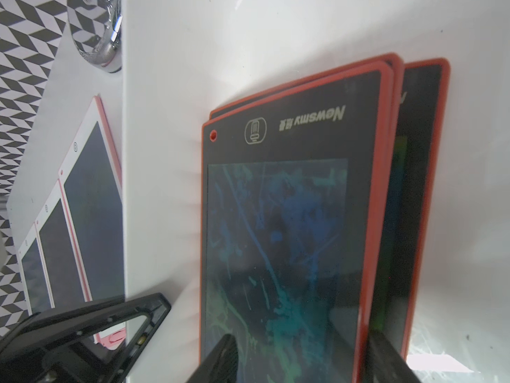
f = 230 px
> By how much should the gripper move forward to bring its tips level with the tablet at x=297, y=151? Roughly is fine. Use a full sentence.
The along-axis distance from the fingertips to the tablet at x=297, y=151 works out to 4 centimeters.
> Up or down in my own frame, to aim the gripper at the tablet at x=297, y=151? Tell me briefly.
Move the gripper up.
